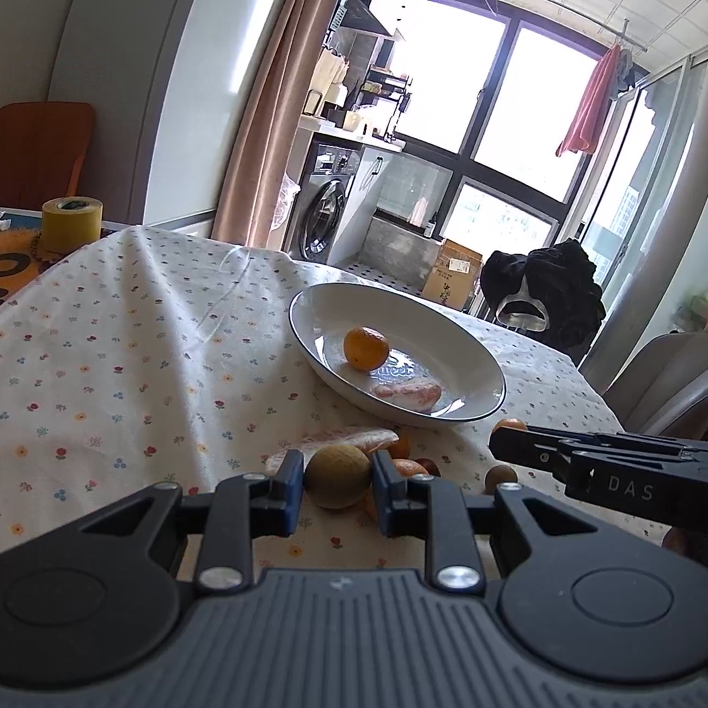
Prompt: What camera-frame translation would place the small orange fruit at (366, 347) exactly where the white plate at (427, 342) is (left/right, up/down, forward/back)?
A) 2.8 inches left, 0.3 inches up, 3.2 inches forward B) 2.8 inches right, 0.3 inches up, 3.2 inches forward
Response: B

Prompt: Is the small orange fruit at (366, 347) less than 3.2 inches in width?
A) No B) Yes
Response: B

